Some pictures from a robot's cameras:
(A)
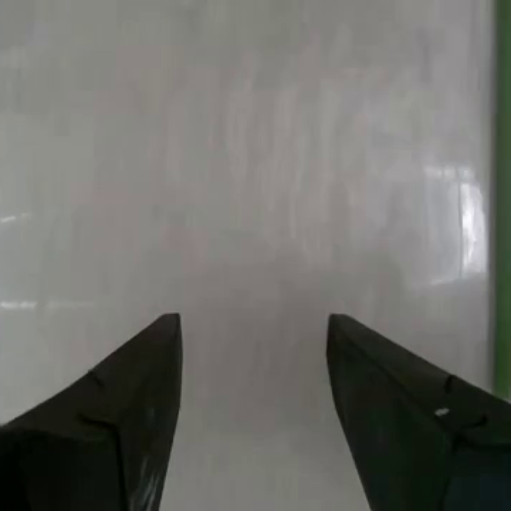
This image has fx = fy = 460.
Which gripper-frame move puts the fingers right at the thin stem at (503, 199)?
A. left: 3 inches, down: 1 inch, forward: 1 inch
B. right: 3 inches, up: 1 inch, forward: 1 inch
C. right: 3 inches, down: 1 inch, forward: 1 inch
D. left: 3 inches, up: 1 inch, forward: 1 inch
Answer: B
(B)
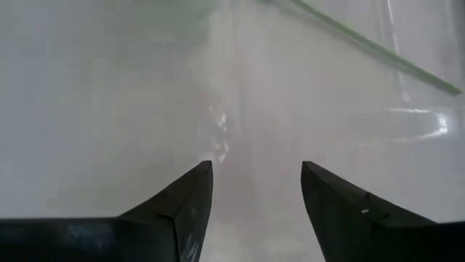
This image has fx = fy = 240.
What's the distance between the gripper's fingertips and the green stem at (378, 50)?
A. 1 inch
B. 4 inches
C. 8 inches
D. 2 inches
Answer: C
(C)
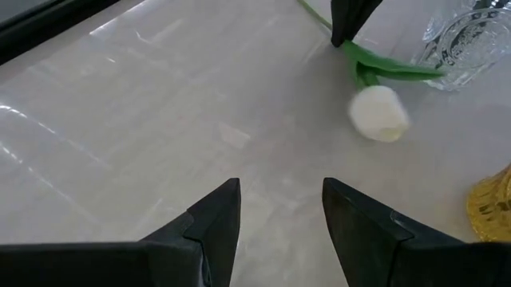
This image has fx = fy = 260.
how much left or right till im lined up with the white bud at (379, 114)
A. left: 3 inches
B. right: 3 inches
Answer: B
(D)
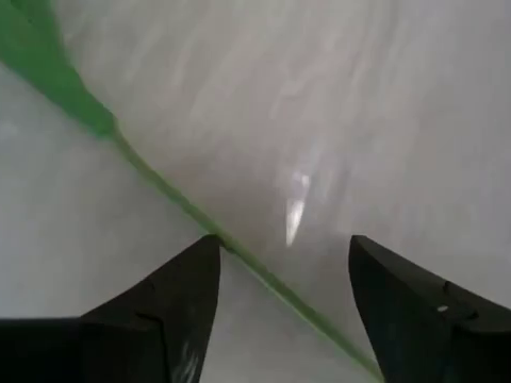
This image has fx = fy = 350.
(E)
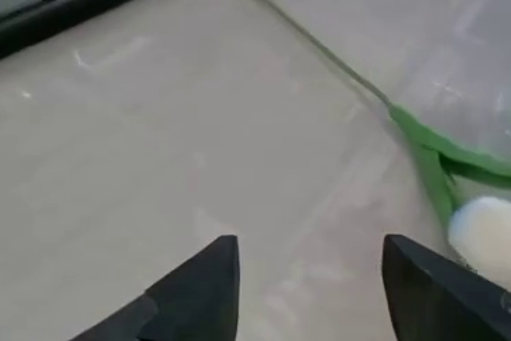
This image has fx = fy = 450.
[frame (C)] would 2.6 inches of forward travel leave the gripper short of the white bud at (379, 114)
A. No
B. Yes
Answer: B
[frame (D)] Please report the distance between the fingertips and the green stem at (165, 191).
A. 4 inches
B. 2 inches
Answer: B
